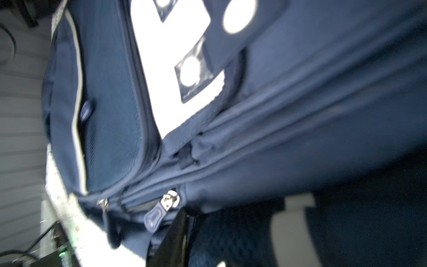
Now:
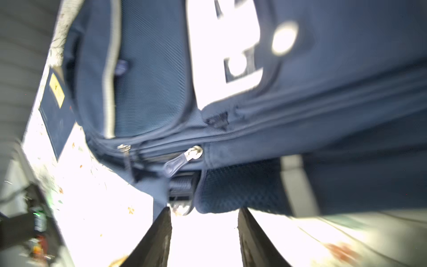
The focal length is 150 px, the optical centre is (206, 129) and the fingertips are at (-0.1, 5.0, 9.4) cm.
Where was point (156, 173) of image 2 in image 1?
[143, 225]
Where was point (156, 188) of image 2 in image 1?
[141, 244]
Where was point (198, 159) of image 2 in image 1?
[177, 206]
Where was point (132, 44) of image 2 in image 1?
[93, 80]
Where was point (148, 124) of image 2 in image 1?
[115, 172]
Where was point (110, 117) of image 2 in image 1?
[81, 170]
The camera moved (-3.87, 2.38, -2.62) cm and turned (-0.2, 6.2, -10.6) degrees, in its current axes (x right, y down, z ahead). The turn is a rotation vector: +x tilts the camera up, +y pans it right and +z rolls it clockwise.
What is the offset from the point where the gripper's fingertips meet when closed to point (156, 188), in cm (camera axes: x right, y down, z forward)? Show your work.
In image 1: (141, 244)
Lens distortion: small
With the camera's turn undone = (141, 244) rotated by (0.2, -6.2, 10.6) degrees = (99, 234)
Parallax in x = 99 − 156 = -57 px
Pixels from centre = 99 − 206 = -107 px
Depth = (focal length × move right − pixels from centre × move ahead) / parallax = (150 × (-3.87) − (-107) × (-2.62)) / (-57) = (-580.5 − 280.34) / (-57) = -860.84 / (-57) = 15.1 cm
Right of the camera ≈ -5.1 cm
Down from the camera ≈ 5.5 cm
From the fingertips = (right, down, depth) − fingertips = (-5.1, 5.5, 15.1) − (-0.1, 5.0, 9.4) = (-5.0, 0.5, 5.7) cm
Between the fingers? no
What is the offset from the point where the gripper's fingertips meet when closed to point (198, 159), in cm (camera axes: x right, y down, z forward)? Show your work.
In image 1: (177, 206)
Lens distortion: small
With the camera's turn undone = (177, 206) rotated by (0.2, -6.2, 10.6) degrees = (146, 199)
Parallax in x = 146 − 198 = -52 px
Pixels from centre = 146 − 206 = -60 px
Depth = (focal length × move right − pixels from centre × move ahead) / parallax = (150 × (-3.87) − (-60) × (-2.62)) / (-52) = (-580.5 − 157.2) / (-52) = -737.7 / (-52) = 14.2 cm
Right of the camera ≈ -0.8 cm
Down from the camera ≈ 2.6 cm
From the fingertips = (right, down, depth) − fingertips = (-0.8, 2.6, 14.2) − (-0.1, 5.0, 9.4) = (-0.7, -2.4, 4.8) cm
Between the fingers? no
